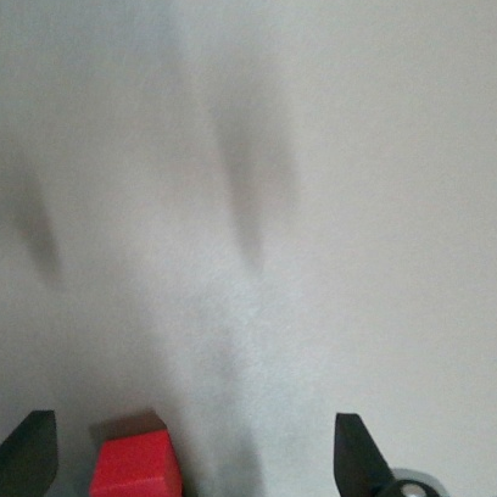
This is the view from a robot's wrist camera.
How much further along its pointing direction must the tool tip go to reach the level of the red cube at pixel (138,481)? It's 30mm.
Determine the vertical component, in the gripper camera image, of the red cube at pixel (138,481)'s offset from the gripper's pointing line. Just 32mm down.
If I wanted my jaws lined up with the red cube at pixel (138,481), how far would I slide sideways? My estimate is 27mm to the left.
